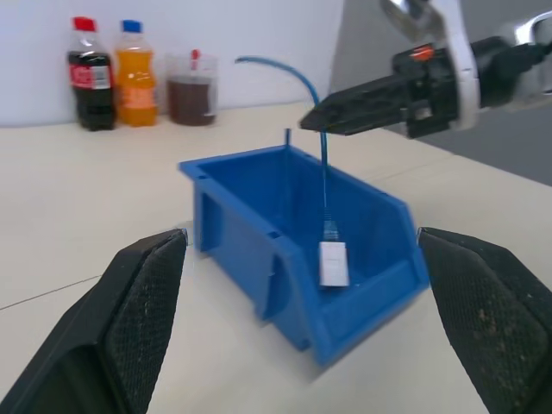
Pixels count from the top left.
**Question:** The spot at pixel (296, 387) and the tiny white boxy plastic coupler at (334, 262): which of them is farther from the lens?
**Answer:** The tiny white boxy plastic coupler at (334, 262).

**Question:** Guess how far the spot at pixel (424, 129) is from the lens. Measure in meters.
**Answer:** Approximately 0.252 m.

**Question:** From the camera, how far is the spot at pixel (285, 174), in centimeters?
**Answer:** Approximately 33.0 cm.

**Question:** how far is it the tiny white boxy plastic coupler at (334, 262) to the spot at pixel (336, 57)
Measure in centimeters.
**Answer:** Approximately 77.2 cm.

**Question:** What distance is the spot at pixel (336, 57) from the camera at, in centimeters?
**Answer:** Approximately 89.0 cm.

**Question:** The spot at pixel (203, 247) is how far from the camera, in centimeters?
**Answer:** Approximately 29.4 cm.

